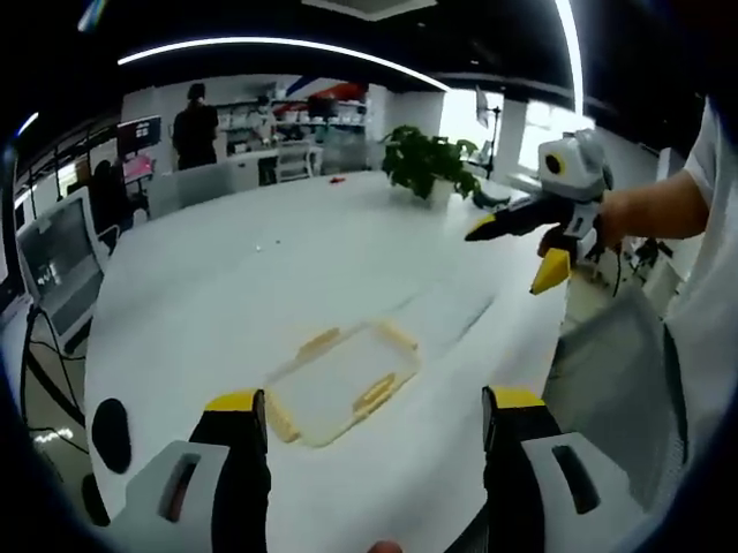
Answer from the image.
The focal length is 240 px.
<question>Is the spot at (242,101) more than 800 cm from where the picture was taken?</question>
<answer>No</answer>
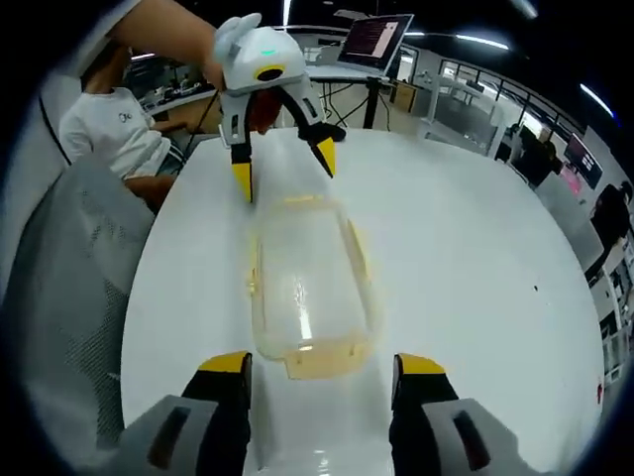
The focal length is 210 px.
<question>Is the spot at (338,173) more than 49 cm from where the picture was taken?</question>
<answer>No</answer>
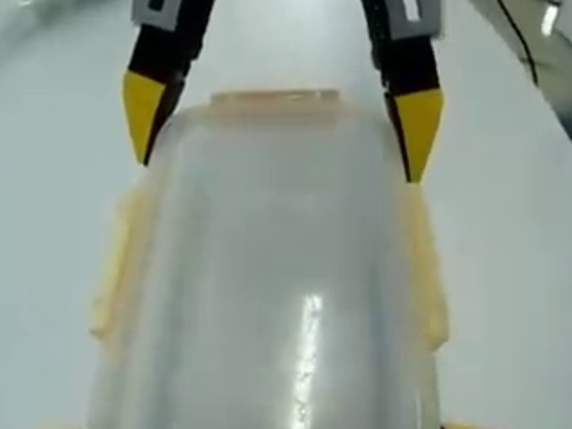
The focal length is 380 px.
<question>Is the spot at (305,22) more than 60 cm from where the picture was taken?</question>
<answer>No</answer>
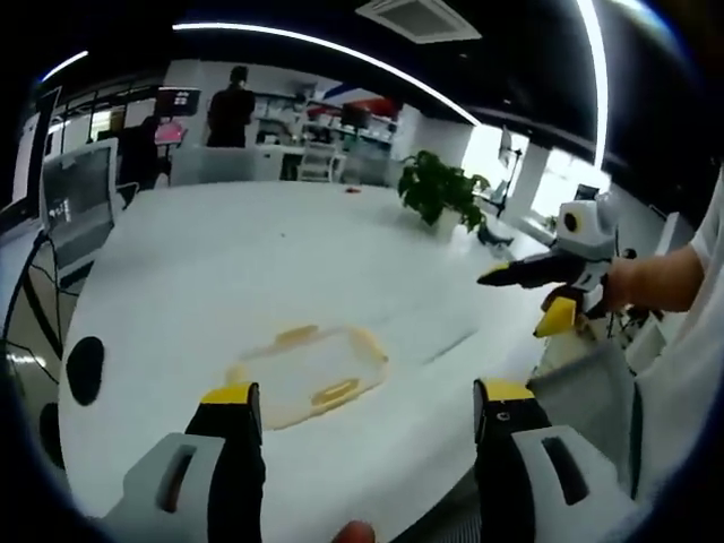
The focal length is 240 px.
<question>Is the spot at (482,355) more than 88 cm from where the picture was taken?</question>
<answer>No</answer>
